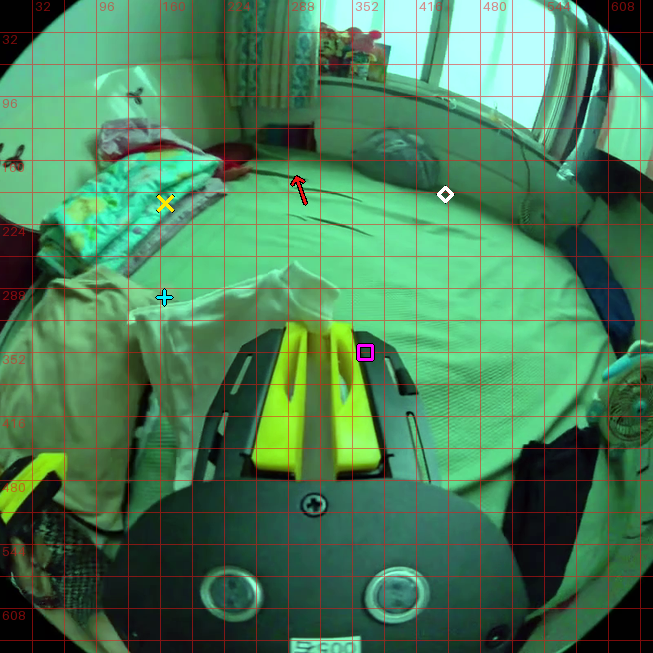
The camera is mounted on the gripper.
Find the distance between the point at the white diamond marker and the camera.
about 93.7 cm

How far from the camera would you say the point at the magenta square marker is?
about 9.6 cm

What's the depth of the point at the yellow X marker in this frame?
about 47.4 cm

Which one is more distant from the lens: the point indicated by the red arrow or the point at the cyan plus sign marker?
the point indicated by the red arrow

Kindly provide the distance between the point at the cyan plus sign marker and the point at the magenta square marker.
about 28.0 cm

